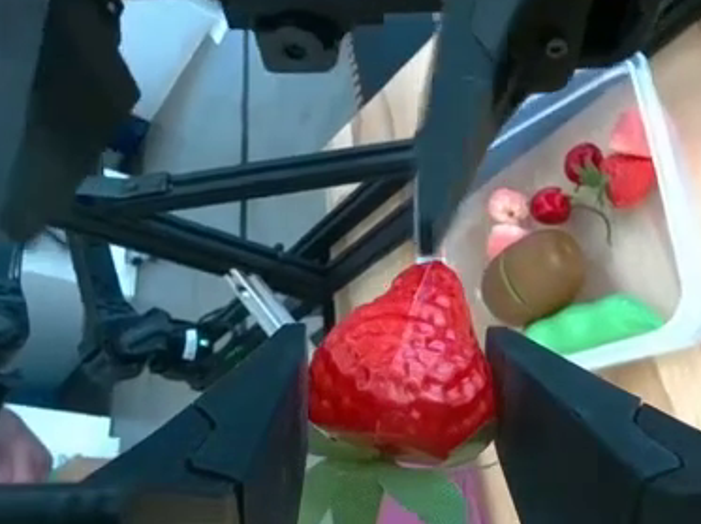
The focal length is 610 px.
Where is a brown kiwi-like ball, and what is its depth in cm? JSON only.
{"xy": [534, 277], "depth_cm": 35.5}
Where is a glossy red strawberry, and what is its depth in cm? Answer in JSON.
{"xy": [401, 397], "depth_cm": 9.0}
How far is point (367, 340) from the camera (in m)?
0.096
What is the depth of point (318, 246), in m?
0.590
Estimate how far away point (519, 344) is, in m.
0.097
